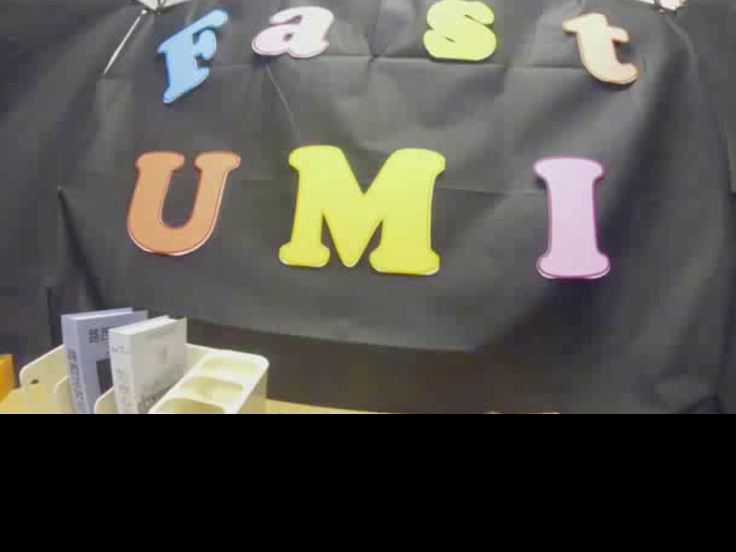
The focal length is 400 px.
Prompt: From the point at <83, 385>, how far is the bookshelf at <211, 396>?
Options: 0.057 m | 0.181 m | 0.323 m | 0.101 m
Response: 0.181 m

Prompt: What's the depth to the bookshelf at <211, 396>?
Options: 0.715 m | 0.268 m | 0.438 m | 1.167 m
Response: 0.438 m

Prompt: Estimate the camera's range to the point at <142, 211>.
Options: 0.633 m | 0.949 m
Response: 0.949 m

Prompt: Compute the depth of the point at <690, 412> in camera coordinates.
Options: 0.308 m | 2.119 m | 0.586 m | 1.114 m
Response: 0.586 m

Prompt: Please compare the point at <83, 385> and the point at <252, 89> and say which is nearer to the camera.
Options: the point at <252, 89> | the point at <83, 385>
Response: the point at <83, 385>

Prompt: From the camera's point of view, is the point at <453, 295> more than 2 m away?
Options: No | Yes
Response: No

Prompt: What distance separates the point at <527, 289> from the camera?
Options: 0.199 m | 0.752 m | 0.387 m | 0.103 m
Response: 0.752 m

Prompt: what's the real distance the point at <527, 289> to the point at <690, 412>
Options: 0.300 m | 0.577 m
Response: 0.577 m

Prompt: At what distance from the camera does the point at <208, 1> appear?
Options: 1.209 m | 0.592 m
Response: 1.209 m

